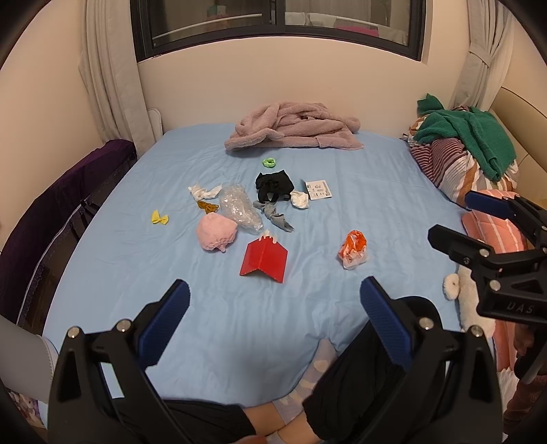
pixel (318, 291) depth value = 448 millimetres
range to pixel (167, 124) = 1083 millimetres
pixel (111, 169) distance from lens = 838 millimetres
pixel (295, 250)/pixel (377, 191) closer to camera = pixel (295, 250)
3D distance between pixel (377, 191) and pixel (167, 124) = 1219 millimetres
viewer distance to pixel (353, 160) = 791 millimetres
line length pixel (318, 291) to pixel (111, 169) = 1126 millimetres
